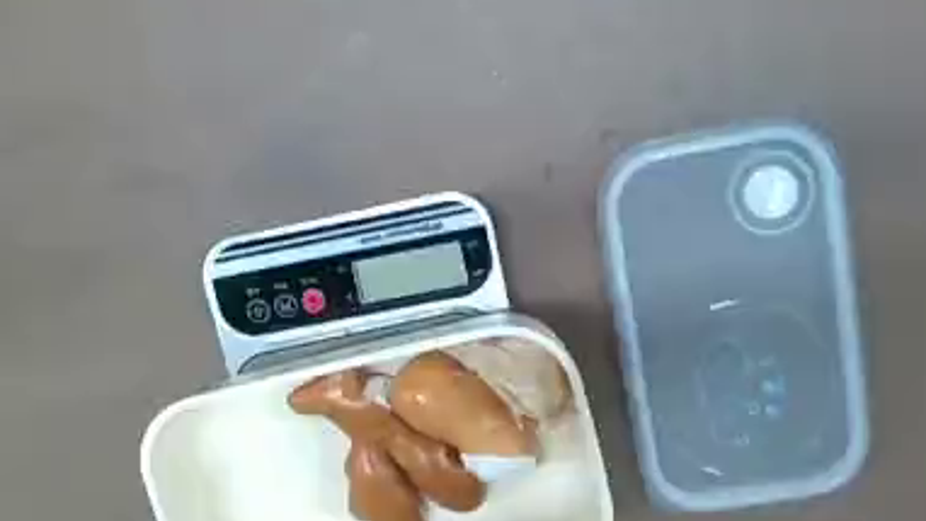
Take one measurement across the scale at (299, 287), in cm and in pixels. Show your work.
True size ≈ 14.7 cm
Edges: (210, 311), (495, 242)
Size in the image = √((495 − 210)² + (311 − 242)²) = 293 px
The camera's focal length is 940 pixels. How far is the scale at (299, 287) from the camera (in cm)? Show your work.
Depth = focal length × true size / size in the image = 940 × 14.7 / 293 = 47.2 cm
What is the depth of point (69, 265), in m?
0.491
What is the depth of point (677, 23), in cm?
43.8
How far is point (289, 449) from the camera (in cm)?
46.3
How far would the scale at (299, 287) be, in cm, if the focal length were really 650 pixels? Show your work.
Depth = focal length × true size / size in the image = 650 × 14.7 / 293 = 32.6 cm
